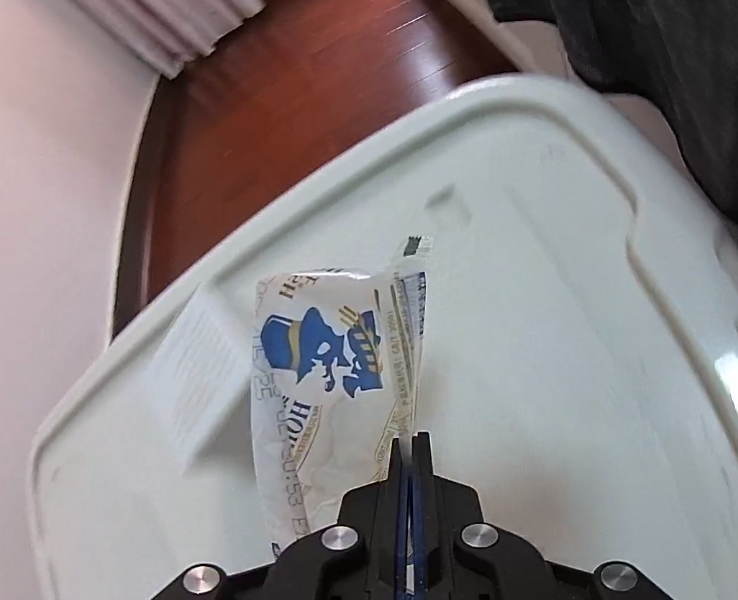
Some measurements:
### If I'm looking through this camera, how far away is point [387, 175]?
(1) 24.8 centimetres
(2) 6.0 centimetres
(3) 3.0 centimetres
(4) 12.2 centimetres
(1)

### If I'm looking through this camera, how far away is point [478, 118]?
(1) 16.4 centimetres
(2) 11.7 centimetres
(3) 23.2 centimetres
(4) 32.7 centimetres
(3)

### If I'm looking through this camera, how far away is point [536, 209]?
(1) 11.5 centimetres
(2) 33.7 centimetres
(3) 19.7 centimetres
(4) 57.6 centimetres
(3)

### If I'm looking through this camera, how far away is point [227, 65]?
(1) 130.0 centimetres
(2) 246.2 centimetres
(1)

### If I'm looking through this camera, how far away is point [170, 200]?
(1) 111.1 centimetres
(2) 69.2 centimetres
(1)

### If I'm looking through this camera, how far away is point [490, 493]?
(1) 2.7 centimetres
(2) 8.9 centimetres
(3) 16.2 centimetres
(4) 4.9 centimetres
(3)

